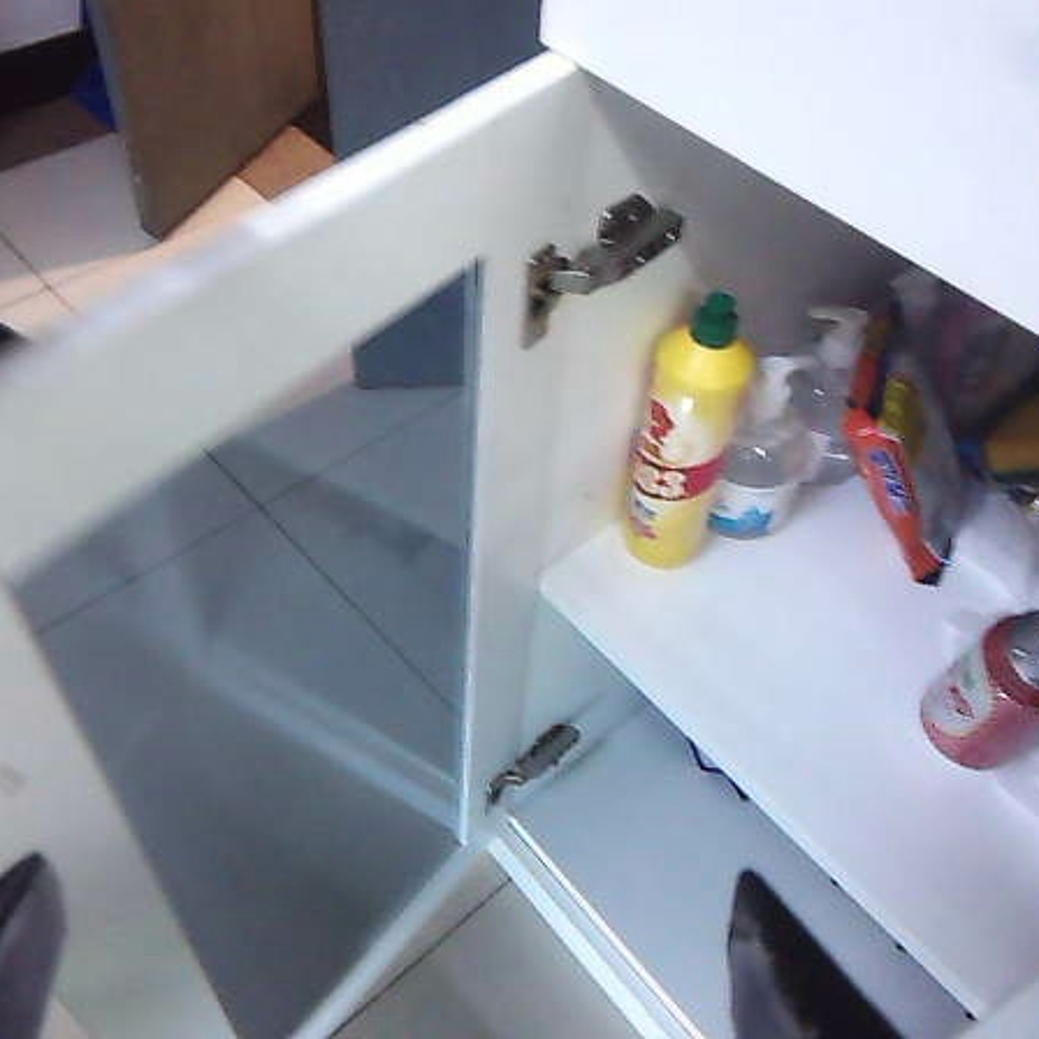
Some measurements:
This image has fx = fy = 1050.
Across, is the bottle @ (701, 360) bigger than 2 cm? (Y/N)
Y

